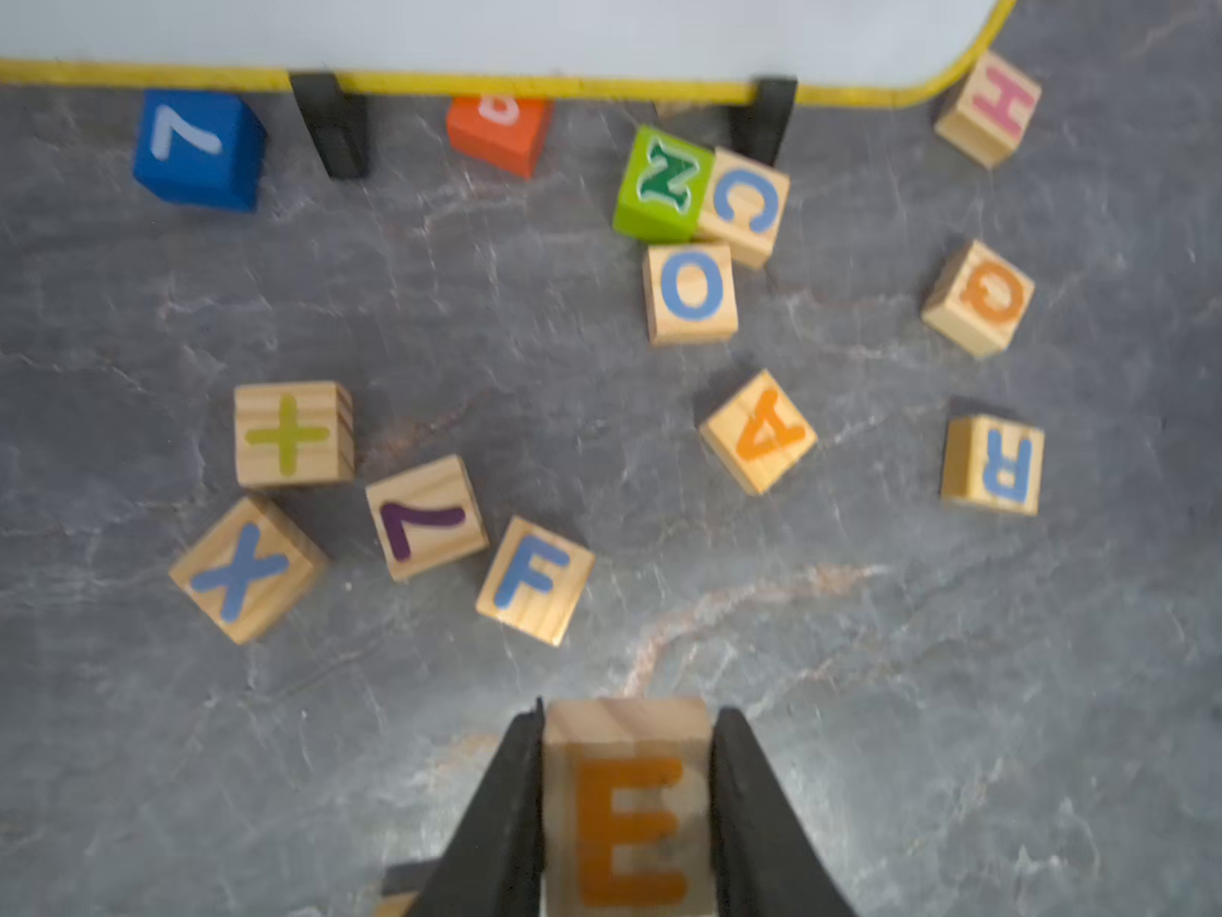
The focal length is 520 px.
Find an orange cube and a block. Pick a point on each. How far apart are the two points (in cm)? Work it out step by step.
Orange cube: pixel (493, 125), depth ≈ 17.8 cm
Block: pixel (625, 753), depth ≈ 7.9 cm
Gap across the image ≈ 15.5 cm
Depth gap = 17.8 - 7.9 = 9.9 cm
Straight-line distance = √(gap across the image² + depth gap²) = √(15.5² + 9.9²) = 18.4 cm
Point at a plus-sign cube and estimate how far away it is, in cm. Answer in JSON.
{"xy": [295, 418], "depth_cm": 16.1}
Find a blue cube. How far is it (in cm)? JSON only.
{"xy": [203, 138], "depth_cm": 16.5}
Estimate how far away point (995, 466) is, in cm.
19.2
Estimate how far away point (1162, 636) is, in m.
0.210
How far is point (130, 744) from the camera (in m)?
0.160
